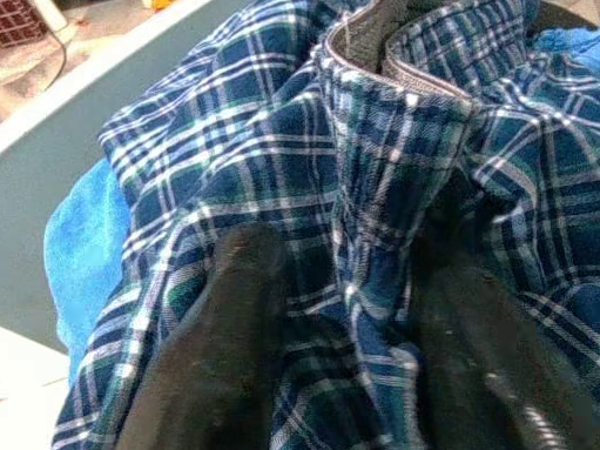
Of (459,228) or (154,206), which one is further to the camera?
(154,206)

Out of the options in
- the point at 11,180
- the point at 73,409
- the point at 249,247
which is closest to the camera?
the point at 249,247

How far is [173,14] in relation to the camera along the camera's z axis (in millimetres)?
318

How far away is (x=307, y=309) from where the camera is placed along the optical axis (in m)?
0.103

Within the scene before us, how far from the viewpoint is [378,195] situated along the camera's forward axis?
0.247ft

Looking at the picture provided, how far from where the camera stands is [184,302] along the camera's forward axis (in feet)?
0.326

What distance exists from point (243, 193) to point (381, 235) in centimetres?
4.0

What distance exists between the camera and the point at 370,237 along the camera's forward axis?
81mm

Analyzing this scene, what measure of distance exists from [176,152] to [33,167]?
0.188 metres

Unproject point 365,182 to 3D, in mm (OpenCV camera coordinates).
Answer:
(10, -7, 75)

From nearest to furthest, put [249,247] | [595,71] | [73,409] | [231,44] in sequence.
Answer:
[249,247]
[73,409]
[231,44]
[595,71]

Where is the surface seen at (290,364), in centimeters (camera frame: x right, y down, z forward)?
(-0.2, 2.8, 9.6)

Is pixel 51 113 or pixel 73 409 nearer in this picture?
pixel 73 409

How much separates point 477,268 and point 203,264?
0.181ft

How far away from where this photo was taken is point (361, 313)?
8.3cm

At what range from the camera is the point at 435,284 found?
0.247 ft

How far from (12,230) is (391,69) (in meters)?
0.273

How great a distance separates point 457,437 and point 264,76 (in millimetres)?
110

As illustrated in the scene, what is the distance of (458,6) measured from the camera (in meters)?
0.130

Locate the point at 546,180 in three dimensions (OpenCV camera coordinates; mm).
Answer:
(54, -10, 103)

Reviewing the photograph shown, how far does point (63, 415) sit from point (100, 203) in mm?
101

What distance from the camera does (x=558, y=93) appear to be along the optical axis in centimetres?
13.7

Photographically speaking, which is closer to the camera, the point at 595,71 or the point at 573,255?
the point at 573,255
